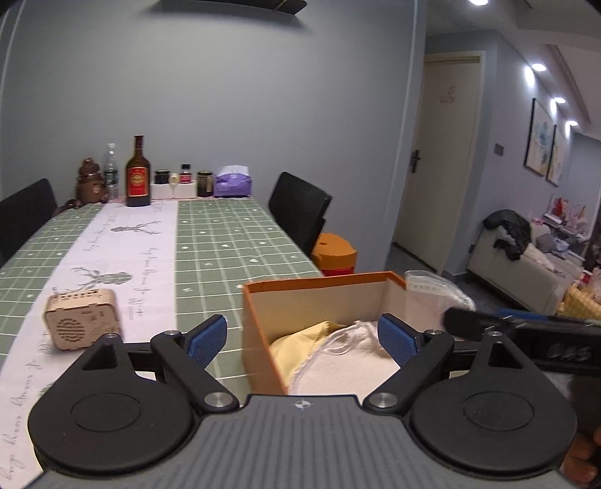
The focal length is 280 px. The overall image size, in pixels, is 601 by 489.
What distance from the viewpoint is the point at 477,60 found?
1672mm

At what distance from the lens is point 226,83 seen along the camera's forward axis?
0.97m

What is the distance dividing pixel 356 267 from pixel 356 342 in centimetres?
138.7

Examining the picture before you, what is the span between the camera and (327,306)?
1.215 ft

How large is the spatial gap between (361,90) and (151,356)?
1423 mm

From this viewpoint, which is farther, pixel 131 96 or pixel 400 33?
pixel 400 33

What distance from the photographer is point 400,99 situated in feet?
4.24

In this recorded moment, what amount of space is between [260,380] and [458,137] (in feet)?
8.56

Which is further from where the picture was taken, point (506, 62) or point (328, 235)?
point (506, 62)

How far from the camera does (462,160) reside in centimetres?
209.9

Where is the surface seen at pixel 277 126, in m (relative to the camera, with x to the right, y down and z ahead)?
(-0.105, -0.535, 1.135)

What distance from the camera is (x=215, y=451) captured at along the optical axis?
1.66 inches

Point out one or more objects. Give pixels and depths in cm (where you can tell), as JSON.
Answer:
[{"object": "orange box", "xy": [263, 320]}, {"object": "table", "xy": [225, 241], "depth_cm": 69.7}, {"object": "small wooden speaker", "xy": [81, 320], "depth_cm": 27.6}]

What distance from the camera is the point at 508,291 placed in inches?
73.62

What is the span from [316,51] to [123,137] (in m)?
0.91

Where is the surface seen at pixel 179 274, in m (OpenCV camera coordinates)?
(-0.243, 0.047, 0.521)

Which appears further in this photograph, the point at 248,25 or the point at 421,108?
the point at 421,108

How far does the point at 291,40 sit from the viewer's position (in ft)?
3.19
